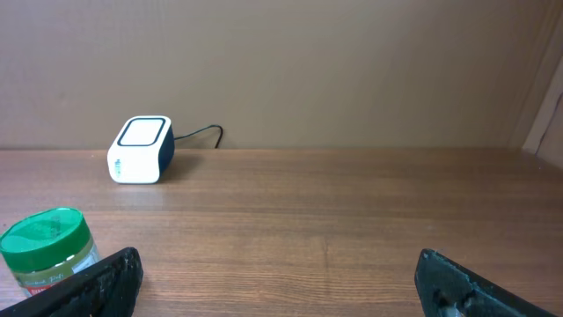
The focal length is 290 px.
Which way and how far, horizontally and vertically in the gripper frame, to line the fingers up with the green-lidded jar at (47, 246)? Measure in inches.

8.1 to the left; 4.1 down

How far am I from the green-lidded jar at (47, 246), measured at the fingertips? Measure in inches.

10.2

